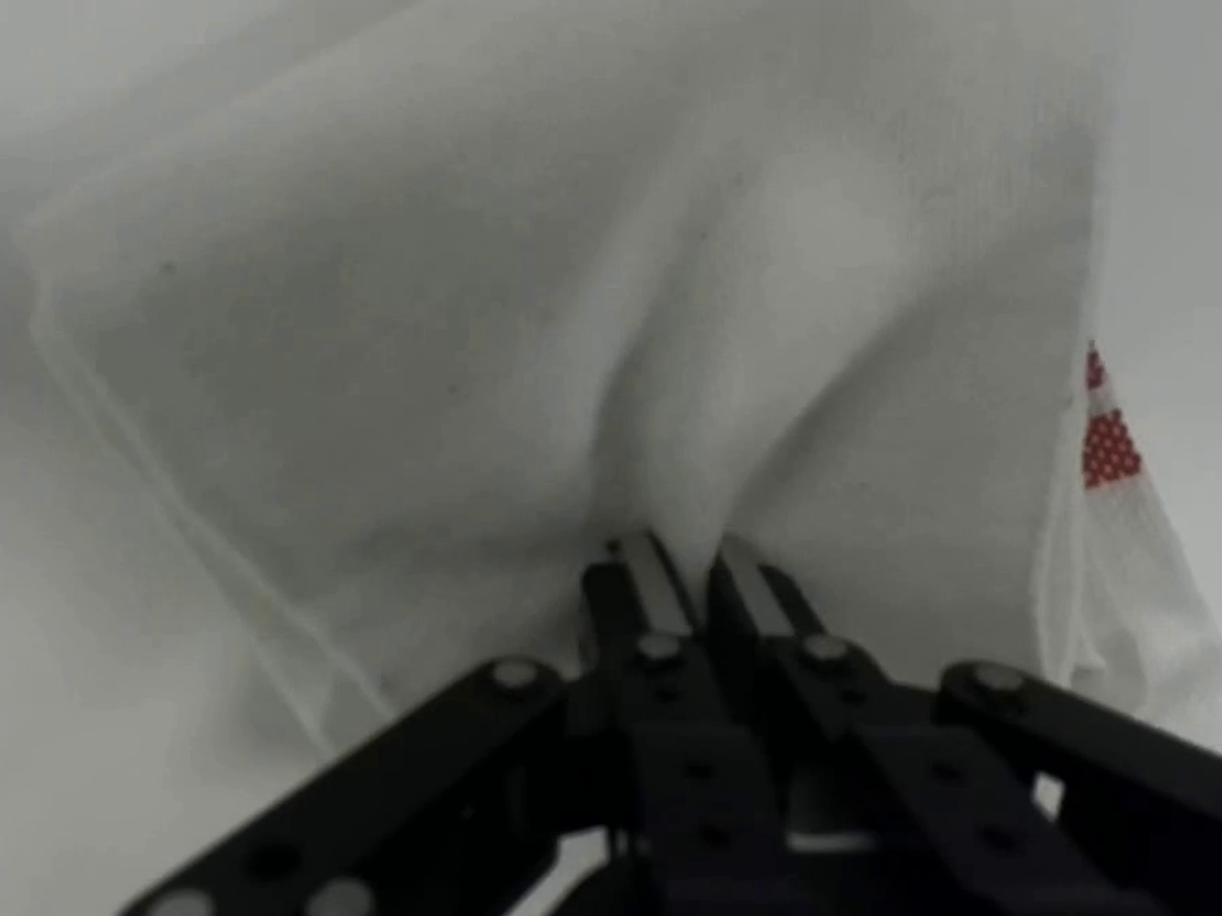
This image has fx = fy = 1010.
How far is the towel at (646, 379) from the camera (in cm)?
15.9
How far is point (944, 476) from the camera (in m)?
0.156
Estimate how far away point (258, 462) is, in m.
0.165
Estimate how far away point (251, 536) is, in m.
0.168
